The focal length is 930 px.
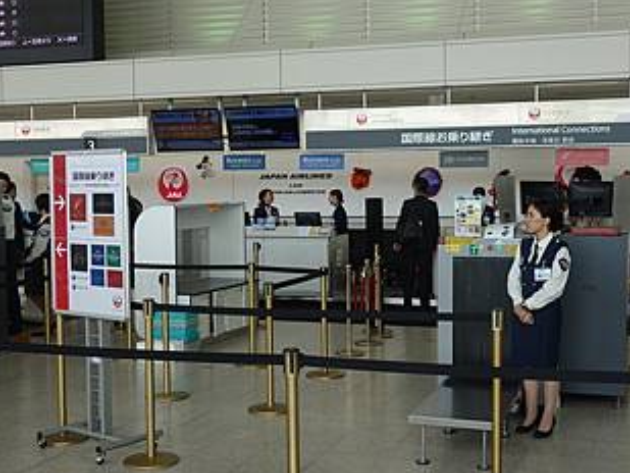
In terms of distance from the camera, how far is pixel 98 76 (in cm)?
984

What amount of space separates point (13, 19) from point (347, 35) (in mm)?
3483

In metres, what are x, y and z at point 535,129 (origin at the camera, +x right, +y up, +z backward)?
(2.12, 1.03, -8.93)

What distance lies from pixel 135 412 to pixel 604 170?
11.3 metres

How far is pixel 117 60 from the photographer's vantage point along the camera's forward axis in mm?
9855

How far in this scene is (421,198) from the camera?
12059 mm

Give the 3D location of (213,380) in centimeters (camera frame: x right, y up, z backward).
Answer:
(-92, -130, -849)

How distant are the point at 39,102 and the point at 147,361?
5.58m

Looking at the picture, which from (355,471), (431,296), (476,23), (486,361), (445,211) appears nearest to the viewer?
(355,471)

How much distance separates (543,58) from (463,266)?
2.27 m

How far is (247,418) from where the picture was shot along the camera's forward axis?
275 inches

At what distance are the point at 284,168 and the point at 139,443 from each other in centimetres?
1184

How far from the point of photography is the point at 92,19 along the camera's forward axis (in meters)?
9.24

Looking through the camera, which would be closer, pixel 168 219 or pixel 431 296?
pixel 168 219

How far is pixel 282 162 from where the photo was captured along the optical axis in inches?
702

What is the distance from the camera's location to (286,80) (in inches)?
368

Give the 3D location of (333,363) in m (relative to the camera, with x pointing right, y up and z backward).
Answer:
(0.08, -0.58, -4.22)

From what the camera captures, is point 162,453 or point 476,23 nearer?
point 162,453

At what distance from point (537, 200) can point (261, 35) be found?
4.97 meters

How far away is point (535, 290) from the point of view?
6.22 m

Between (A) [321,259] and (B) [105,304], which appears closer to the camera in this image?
(B) [105,304]

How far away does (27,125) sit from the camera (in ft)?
35.1

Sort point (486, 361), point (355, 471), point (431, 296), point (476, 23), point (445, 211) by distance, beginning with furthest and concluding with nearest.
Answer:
1. point (445, 211)
2. point (431, 296)
3. point (476, 23)
4. point (486, 361)
5. point (355, 471)
